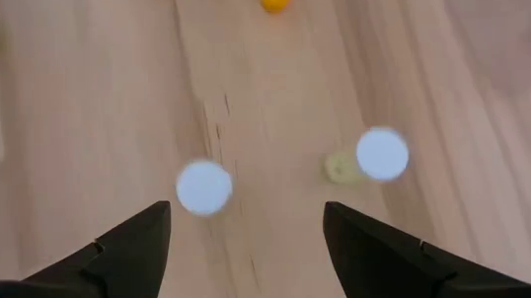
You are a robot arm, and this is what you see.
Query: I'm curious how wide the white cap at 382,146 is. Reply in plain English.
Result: Measured across, the white cap at 382,146 comes to 25 mm.
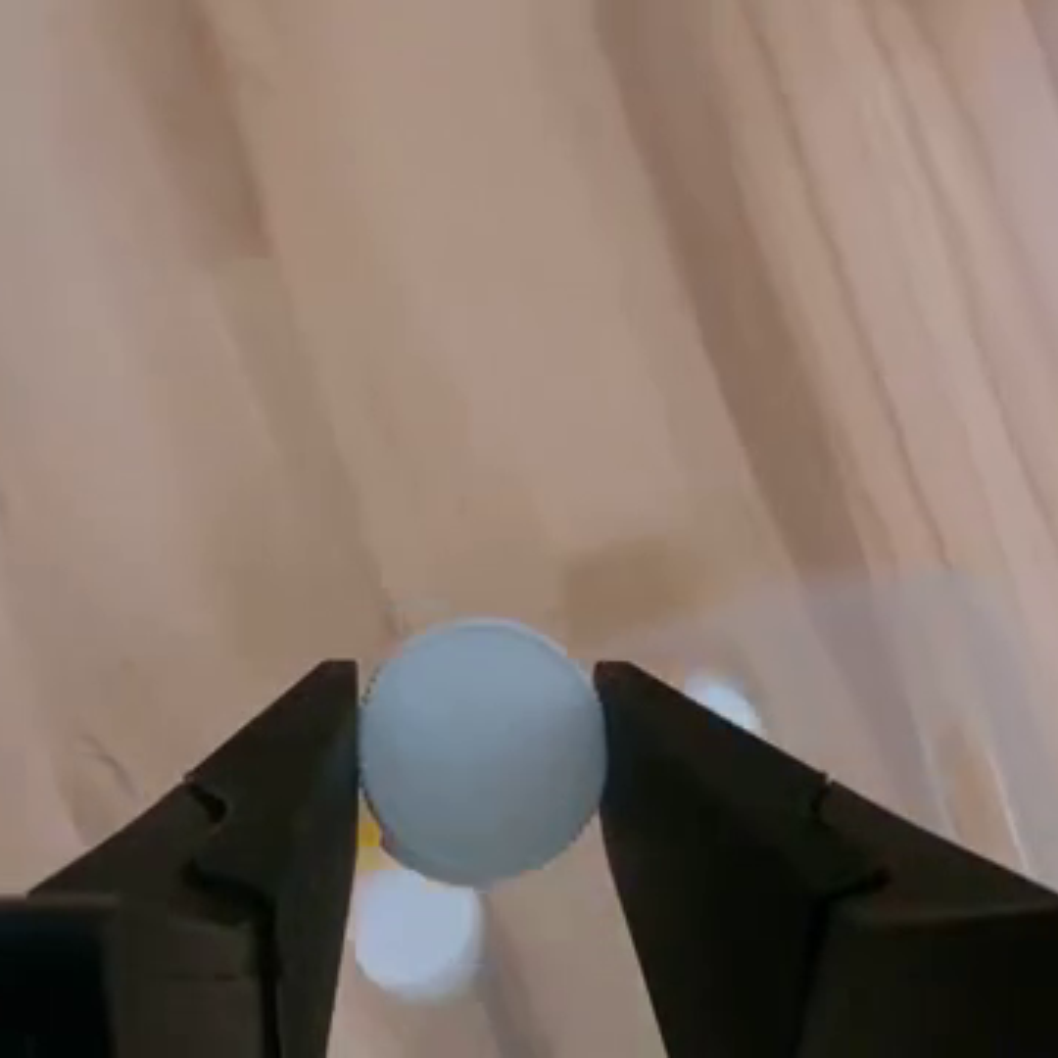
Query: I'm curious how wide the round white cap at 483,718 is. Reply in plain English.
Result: Measured across, the round white cap at 483,718 comes to 23 mm.
